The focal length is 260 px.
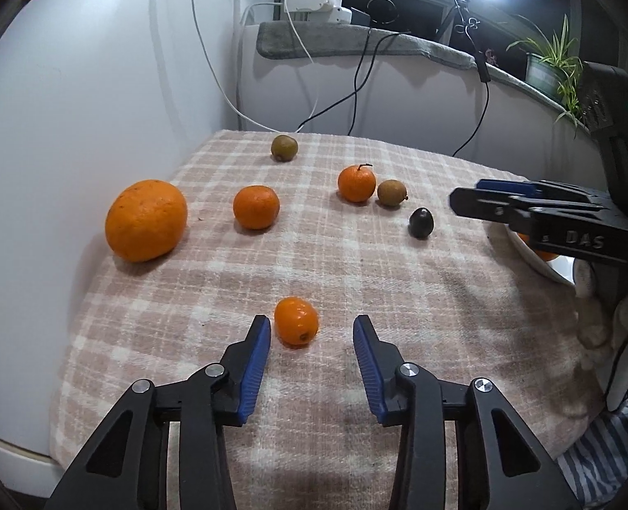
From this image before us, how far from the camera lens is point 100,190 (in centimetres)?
16.0

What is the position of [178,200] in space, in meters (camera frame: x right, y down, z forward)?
(-0.104, -0.042, 0.172)

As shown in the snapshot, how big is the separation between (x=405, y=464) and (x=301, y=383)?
8.8cm

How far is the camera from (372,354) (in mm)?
88

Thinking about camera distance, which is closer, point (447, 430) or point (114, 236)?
point (447, 430)

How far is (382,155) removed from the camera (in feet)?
1.030

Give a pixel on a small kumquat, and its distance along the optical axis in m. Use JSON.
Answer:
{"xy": [297, 320], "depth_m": 0.130}

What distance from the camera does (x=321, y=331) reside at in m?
0.146

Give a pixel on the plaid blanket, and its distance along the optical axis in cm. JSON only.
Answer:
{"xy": [358, 271], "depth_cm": 17.8}

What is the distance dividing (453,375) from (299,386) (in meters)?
0.092

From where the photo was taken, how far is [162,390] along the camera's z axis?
0.217 feet

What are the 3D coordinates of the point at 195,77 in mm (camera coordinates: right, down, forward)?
(-170, -257, 271)

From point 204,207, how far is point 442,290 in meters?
0.220

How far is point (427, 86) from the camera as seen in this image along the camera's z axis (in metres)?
0.390

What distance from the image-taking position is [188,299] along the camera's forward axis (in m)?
0.154

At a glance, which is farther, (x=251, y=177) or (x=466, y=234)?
(x=251, y=177)

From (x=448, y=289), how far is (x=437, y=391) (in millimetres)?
125

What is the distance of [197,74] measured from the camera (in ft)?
0.892

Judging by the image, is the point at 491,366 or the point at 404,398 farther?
the point at 491,366
